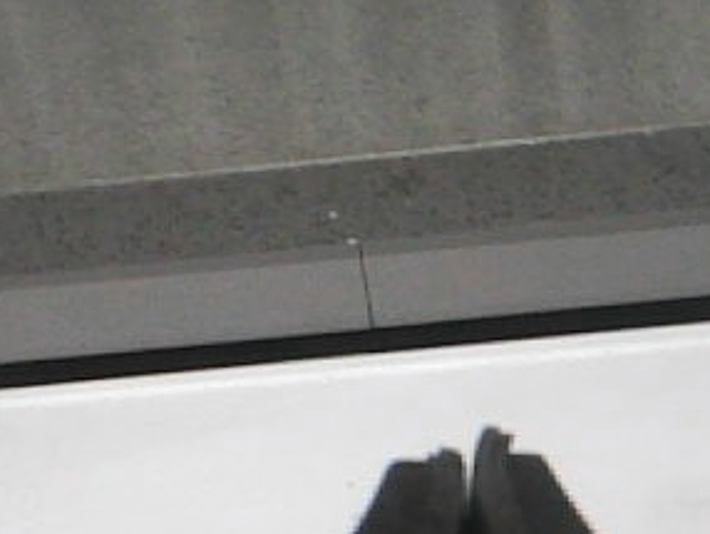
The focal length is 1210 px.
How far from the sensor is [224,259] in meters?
0.54

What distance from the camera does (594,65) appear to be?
1.883 ft

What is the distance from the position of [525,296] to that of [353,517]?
14.6cm

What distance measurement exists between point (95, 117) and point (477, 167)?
0.21m

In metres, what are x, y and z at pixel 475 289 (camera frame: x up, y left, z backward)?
(-0.010, -0.054, -0.547)

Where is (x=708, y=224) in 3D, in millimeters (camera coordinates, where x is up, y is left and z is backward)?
(18, -152, -513)

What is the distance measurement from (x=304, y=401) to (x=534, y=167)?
5.54 inches

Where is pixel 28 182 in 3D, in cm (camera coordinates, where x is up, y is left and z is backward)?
(3.6, 13.8, -53.5)

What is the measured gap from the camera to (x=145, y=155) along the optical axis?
1.794ft

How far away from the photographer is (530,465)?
0.12 metres

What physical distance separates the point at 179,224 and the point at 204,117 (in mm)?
76

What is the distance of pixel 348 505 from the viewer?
458 millimetres

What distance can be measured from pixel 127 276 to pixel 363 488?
15.5 cm

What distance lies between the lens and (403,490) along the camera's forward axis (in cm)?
11.3

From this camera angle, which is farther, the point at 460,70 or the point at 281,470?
the point at 460,70

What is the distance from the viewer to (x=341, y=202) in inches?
20.32

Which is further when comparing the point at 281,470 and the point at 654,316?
the point at 654,316

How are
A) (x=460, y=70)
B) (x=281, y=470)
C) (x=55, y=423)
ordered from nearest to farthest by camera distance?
(x=281, y=470)
(x=55, y=423)
(x=460, y=70)

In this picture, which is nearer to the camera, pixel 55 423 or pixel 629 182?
pixel 629 182

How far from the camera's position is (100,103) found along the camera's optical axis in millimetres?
626

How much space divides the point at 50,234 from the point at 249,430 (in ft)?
0.40

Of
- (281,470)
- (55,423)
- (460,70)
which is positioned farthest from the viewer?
(460,70)

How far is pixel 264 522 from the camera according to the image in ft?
1.50
